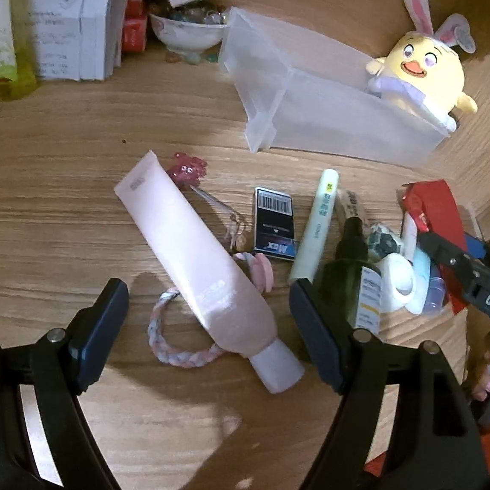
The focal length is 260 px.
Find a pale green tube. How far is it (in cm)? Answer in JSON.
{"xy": [312, 245], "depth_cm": 14.9}
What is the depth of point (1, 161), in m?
0.152
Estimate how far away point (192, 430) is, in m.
0.094
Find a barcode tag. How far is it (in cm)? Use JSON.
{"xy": [274, 201], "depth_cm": 17.1}
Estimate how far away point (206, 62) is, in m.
0.281
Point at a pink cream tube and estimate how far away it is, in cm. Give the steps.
Pixel: (229, 307)
Edges: (183, 296), (232, 259)
Size in pixels = √((232 - 183)² + (296 - 259)²) = 61 px
Real size ≈ 3.0 cm
Distance from the camera = focal length · real size / size in pixels = 260 · 3.0 / 61 = 12.8 cm
